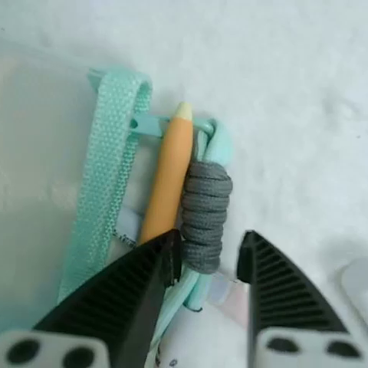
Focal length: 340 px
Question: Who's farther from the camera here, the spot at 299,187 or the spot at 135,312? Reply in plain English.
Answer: Farther: the spot at 299,187

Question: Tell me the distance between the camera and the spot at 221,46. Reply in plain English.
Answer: About 12.6 centimeters.

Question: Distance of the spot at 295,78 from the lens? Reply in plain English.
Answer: I'd estimate 12.8 centimeters.

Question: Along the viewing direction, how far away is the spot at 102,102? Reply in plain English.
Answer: Around 12.6 centimeters.

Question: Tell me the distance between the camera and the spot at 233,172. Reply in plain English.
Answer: 14.0 centimeters.

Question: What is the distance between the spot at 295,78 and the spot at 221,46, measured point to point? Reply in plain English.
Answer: It's about 3.0 centimeters.

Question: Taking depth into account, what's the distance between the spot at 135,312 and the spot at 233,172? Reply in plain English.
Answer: Looks like 7.1 centimeters.

